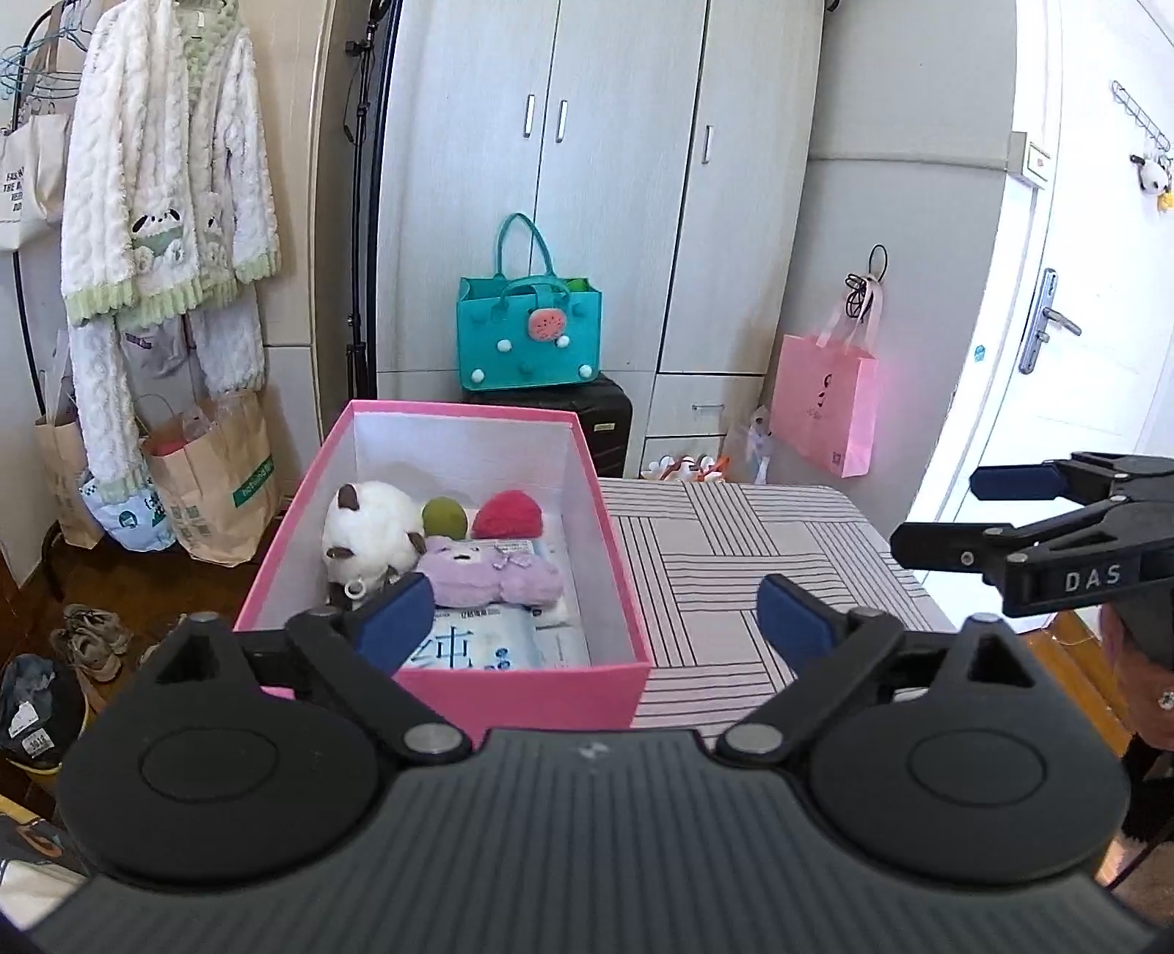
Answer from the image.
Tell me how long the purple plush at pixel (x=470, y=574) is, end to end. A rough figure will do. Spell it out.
Ten centimetres.
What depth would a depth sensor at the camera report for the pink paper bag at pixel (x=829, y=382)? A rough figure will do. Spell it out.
One hundred thirteen centimetres.
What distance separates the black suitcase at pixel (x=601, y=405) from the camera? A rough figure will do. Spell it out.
One hundred fifteen centimetres.
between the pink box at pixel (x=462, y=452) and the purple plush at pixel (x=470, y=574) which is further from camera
The pink box.
